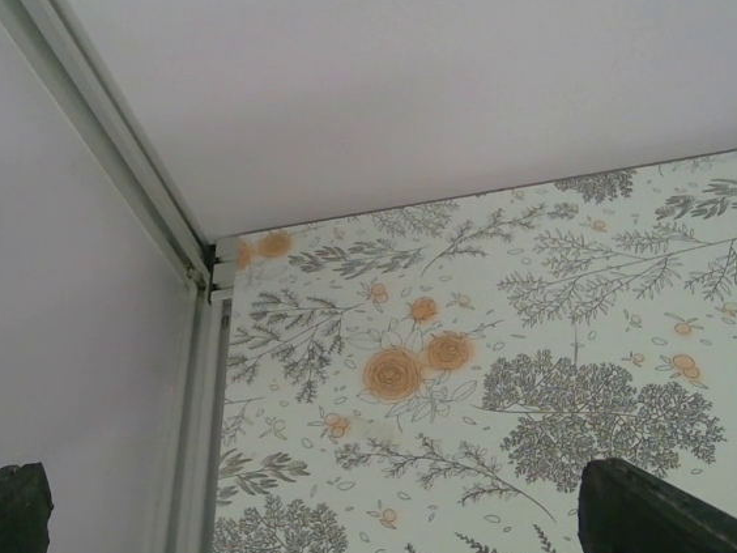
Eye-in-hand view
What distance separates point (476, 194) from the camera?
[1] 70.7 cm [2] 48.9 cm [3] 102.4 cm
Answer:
2
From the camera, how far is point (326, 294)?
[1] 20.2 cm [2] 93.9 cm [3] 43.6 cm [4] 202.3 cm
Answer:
3
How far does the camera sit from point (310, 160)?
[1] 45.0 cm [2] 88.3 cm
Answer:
1
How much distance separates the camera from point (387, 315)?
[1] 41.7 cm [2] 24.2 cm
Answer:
1
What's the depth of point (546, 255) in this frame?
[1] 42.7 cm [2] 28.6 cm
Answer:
1
